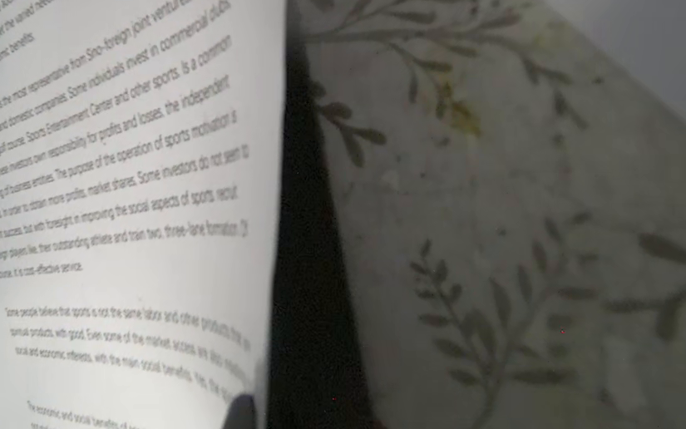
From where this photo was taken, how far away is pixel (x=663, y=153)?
I'd say 7.9 centimeters.
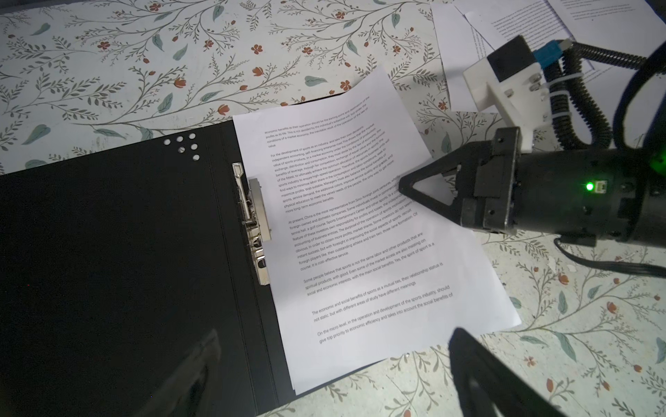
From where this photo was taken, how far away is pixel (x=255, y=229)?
I'd say 26.2 centimeters.
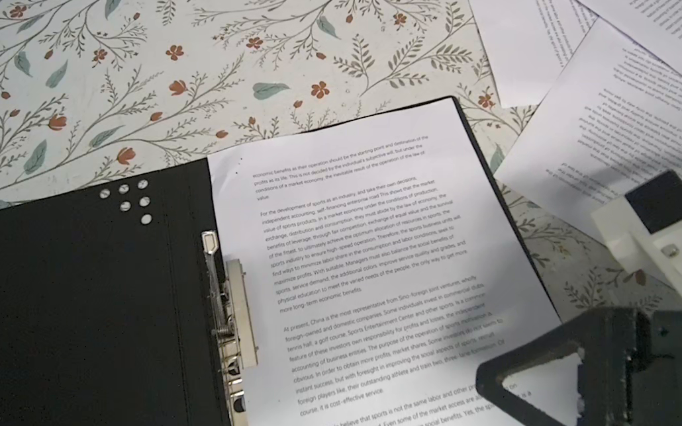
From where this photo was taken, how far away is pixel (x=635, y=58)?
I'd say 40.4 centimeters.
